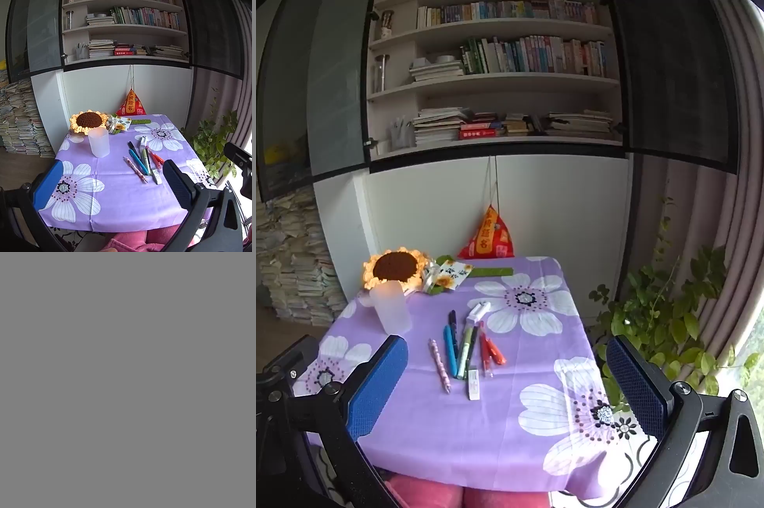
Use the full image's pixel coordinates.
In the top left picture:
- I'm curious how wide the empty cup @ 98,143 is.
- 7.2 centimeters.
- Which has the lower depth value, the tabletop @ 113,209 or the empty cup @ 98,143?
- The tabletop.
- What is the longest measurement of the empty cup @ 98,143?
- 11.7 centimeters.
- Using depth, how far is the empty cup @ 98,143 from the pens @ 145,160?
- 17.5 centimeters.
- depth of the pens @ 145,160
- 39.7 centimeters.
